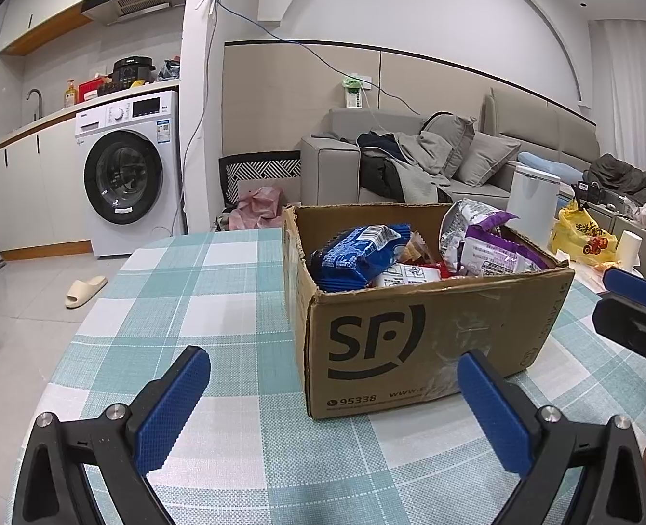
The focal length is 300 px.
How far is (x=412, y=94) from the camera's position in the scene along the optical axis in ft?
7.252

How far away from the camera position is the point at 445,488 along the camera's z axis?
0.510 feet

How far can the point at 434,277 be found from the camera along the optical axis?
242 mm

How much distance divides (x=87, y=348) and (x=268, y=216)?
1820 millimetres

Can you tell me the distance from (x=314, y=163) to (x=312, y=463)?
4.495ft

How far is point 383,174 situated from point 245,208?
1.067m

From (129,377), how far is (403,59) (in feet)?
9.052

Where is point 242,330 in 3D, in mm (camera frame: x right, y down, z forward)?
(-91, 77, 322)

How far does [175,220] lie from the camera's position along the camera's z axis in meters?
1.579

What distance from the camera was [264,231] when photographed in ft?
1.969

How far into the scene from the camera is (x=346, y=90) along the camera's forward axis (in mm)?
2083

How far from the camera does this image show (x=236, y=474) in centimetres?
17.1

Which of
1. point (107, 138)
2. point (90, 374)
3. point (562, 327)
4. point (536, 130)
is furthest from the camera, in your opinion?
point (536, 130)

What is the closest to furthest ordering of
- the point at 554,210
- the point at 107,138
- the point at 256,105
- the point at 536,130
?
the point at 554,210
the point at 107,138
the point at 256,105
the point at 536,130

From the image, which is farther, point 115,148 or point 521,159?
point 521,159

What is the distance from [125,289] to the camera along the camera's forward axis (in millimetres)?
387

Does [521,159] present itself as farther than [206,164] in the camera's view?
Yes

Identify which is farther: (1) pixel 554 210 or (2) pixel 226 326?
(1) pixel 554 210

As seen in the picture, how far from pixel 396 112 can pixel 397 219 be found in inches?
85.63

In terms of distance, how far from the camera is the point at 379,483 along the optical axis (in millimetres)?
167

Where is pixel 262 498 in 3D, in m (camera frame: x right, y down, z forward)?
(-0.044, 0.163, 0.154)

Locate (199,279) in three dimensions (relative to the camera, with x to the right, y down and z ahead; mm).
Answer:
(-188, 26, 423)

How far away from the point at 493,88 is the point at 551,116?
2.981ft
